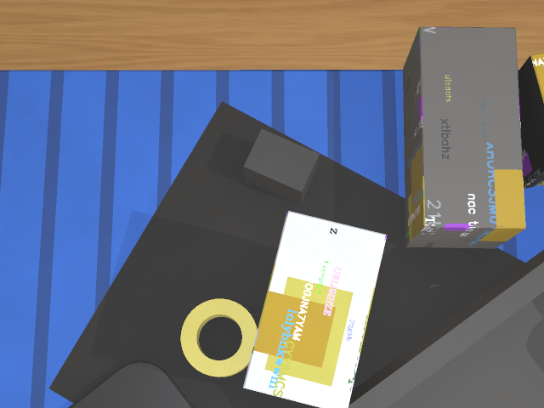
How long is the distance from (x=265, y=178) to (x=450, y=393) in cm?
20.0

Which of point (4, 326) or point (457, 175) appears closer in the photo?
point (457, 175)

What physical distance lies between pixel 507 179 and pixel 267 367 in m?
0.212

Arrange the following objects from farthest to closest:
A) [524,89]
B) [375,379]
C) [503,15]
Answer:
[503,15], [524,89], [375,379]

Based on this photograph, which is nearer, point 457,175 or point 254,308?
point 457,175

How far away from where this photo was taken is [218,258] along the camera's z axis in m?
0.616

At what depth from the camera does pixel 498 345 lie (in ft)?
1.962

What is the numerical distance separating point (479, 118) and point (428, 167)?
0.161 feet

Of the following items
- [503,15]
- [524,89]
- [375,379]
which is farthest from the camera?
[503,15]

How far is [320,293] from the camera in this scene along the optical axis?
0.458 meters

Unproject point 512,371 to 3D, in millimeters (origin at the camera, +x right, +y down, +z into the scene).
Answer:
(171, 119, 594)

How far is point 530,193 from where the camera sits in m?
0.626

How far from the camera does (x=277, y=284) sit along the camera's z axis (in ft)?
1.507

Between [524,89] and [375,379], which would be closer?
[375,379]

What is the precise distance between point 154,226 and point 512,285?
0.265 m

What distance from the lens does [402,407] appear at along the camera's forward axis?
0.589 metres

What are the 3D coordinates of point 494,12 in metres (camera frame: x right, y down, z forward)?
(0.421, -0.363, 1.581)

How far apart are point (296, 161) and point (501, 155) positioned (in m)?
0.140

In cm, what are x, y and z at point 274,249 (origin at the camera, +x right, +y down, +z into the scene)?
(0.2, 3.4, 61.7)

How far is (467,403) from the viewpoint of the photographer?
1.933 ft

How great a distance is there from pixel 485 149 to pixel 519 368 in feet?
0.535

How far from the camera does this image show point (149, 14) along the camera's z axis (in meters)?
1.585

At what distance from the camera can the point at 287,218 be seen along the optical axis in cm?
46.7
